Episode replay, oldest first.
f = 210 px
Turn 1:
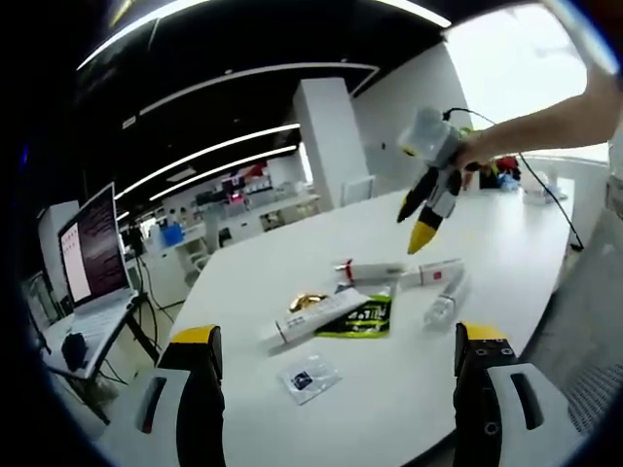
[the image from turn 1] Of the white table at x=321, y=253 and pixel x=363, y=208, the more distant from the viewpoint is pixel x=363, y=208.
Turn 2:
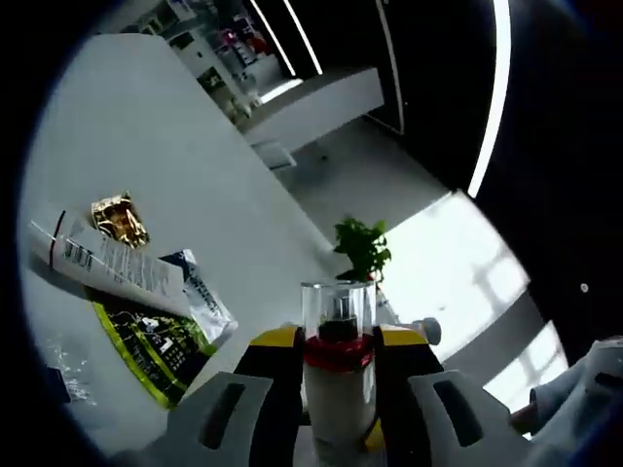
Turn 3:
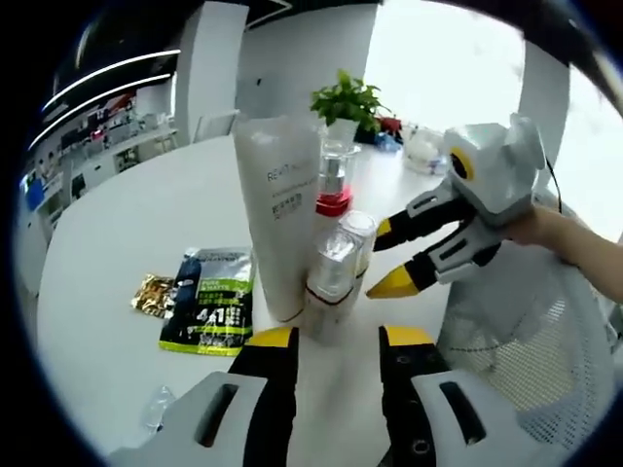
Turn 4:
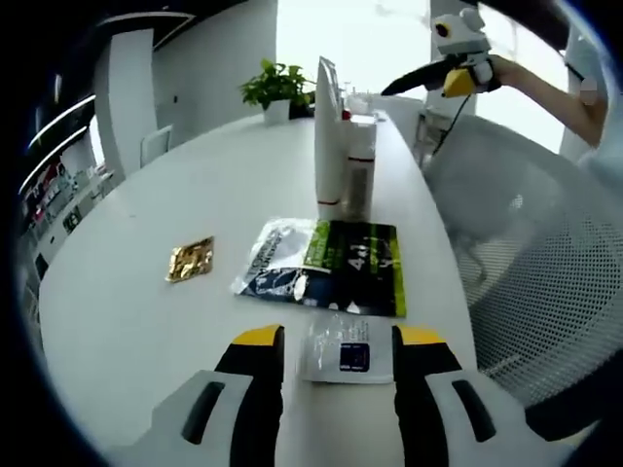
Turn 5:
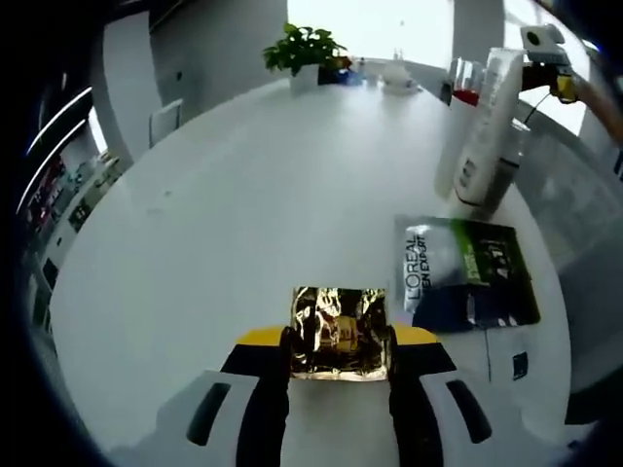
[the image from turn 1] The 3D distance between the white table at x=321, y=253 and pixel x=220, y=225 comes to 2409 mm.
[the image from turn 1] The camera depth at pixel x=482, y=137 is 204 mm.
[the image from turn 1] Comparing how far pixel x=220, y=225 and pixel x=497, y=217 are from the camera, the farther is pixel x=220, y=225.
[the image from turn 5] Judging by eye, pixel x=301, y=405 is 103 mm from the camera.
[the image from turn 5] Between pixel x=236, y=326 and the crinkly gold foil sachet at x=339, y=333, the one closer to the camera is the crinkly gold foil sachet at x=339, y=333.
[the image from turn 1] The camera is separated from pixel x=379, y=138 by 3085 mm.
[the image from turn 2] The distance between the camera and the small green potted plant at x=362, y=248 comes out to 1012 mm.
